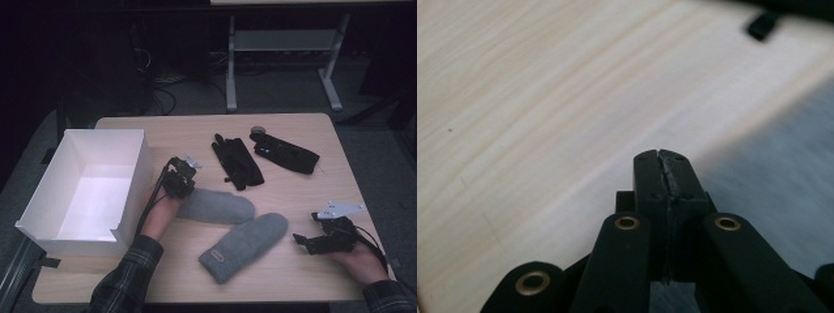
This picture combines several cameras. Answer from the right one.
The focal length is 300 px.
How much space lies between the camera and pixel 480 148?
0.17m

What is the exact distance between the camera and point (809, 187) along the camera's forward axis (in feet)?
0.42

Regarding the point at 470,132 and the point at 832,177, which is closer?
the point at 832,177

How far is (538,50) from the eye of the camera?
0.18 m

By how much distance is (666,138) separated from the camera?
0.483ft

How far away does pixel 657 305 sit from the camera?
0.11 metres

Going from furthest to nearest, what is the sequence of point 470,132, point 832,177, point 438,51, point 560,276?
point 438,51
point 470,132
point 832,177
point 560,276

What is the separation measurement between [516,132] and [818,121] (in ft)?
0.50

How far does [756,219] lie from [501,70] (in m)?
0.16

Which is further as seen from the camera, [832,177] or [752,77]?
[752,77]

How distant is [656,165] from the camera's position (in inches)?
3.90

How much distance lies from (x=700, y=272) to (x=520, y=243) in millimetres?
99

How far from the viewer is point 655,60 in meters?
0.16

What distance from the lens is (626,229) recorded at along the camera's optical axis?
7.1cm

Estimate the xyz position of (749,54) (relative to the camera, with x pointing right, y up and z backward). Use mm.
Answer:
(64, 53, -152)

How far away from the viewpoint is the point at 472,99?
17.9cm

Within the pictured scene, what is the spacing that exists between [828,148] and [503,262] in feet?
0.52

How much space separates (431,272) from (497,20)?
0.15m

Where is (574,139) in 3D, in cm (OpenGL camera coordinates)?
(-2.7, 0.9, -15.7)

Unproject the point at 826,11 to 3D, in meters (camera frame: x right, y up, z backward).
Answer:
(0.098, 0.071, -0.142)

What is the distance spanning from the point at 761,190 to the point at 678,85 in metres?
0.07

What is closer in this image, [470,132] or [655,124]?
[655,124]

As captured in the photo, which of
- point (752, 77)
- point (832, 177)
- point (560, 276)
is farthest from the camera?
point (752, 77)
